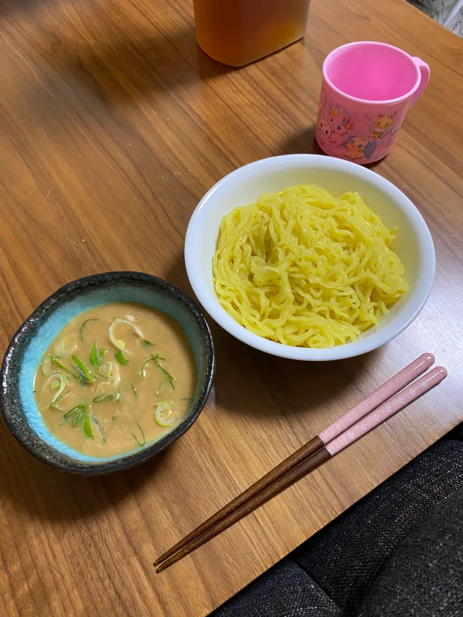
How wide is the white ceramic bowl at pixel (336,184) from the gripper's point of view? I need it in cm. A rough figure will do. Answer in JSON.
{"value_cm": 17}
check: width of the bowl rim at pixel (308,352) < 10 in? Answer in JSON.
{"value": true}
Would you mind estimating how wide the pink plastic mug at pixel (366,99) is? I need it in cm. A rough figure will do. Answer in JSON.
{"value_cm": 7}
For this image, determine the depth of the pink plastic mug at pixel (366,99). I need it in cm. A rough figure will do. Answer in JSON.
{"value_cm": 53}
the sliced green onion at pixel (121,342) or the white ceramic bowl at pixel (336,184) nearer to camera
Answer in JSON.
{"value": "sliced green onion"}
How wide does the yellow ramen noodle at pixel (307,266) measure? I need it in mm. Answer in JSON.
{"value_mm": 132}
